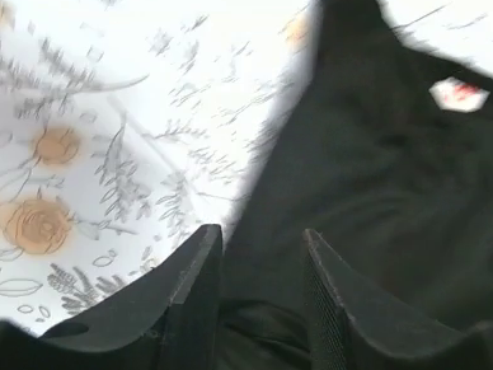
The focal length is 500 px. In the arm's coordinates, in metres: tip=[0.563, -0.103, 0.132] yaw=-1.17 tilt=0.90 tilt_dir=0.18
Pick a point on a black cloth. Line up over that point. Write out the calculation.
Black cloth: pixel (482, 212)
Spot straight below the gripper: (205, 213)
Error right in the picture ≈ 0.154 m
Error up in the picture ≈ -0.001 m
Picture right, in the arm's axes = (cos(yaw), sin(yaw)) = (cos(-1.17), sin(-1.17)) = (0.390, -0.921)
Picture up, in the arm's axes = (-sin(yaw), cos(yaw)) = (0.921, 0.390)
Move = error right × picture right + error up × picture up = 0.154 × (0.390, -0.921) + (-0.001) × (0.921, 0.390) = (0.059, -0.142) m
New position = tip + move = (0.563, -0.103) + (0.059, -0.142) = (0.622, -0.245) m
Length of the move = √(0.059² + (-0.142)²) = 0.154 m
Already lined up (within 0.02 m)? 0.154 ≥ 0.02, so no
